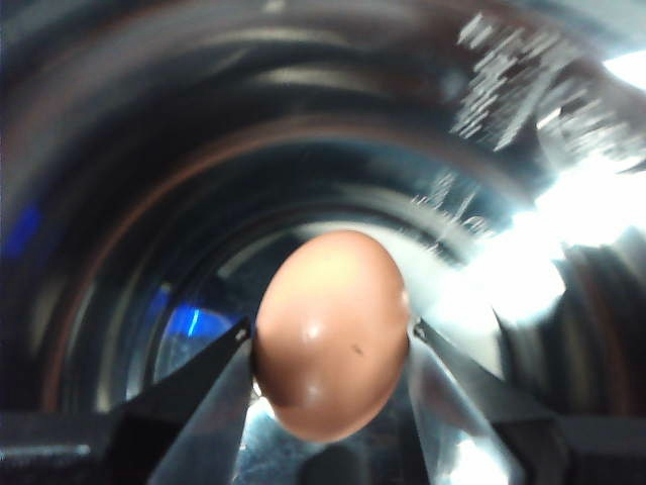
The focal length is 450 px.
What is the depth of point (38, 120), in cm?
13.7
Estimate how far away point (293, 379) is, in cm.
10.7
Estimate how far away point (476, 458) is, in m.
0.084
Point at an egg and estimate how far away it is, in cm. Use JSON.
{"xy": [330, 343], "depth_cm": 10.6}
